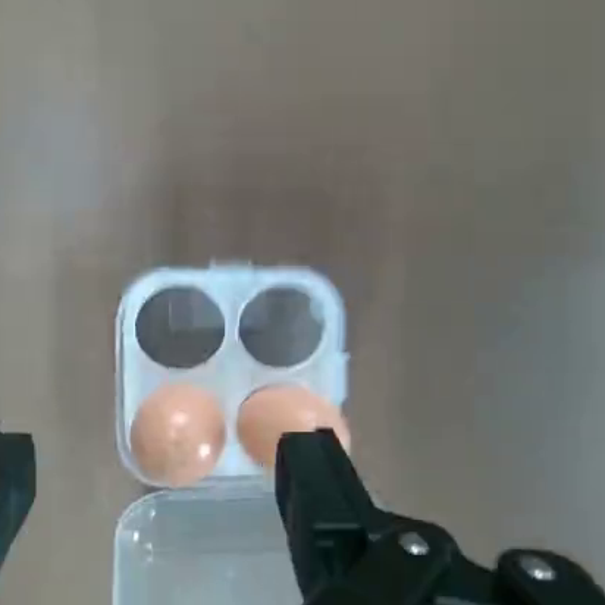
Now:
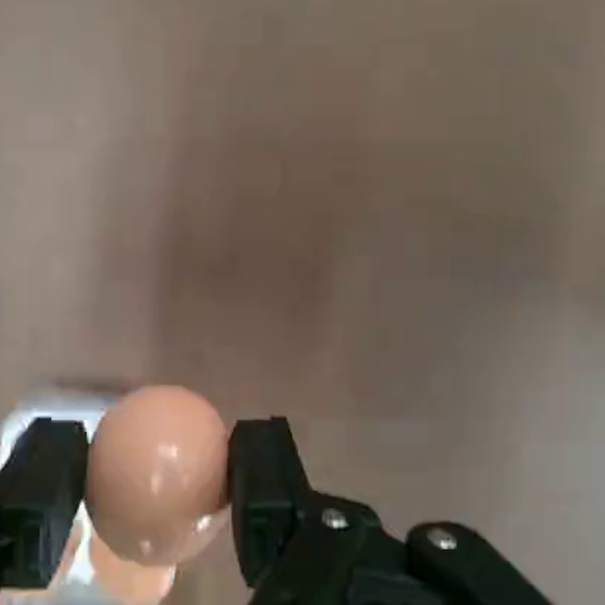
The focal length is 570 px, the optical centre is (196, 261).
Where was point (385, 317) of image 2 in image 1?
[537, 146]
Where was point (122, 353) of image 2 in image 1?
[243, 214]
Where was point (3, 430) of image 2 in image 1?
[125, 301]
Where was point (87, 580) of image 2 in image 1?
[237, 474]
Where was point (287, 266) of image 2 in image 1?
[418, 95]
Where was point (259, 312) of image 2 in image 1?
[392, 152]
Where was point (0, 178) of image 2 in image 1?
[88, 24]
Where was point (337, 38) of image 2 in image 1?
out of view
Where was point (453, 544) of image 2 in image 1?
on the gripper
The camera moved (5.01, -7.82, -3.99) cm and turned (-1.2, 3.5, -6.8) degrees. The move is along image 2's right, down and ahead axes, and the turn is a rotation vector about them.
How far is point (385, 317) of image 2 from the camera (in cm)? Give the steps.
Same point in image 1: (537, 146)
Lens distortion: small
Without the rotation = (537, 146) rotated by (1.2, -3.5, 6.8) degrees = (504, 176)
Shift in y = 176 - 317 = -141 px
Pixels from centre = 176 - 261 = -85 px
Depth = (focal length * move down - pixels from centre * move ahead) / shift = (570 * (-7.82) - (-85) * (-3.99)) / (-141) = (-4457.4 - 339.15) / (-141) = -4796.55 / (-141) = 34.0 cm
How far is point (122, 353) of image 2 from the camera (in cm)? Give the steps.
Same point in image 1: (243, 214)
Lens distortion: small
Without the rotation = (243, 214) rotated by (1.2, -3.5, 6.8) degrees = (214, 206)
Shift in y = 206 - 353 = -147 px
Pixels from centre = 206 - 261 = -55 px
Depth = (focal length * move down - pixels from centre * move ahead) / shift = (570 * (-7.82) - (-55) * (-3.99)) / (-147) = (-4457.4 - 219.45) / (-147) = -4676.85 / (-147) = 31.8 cm
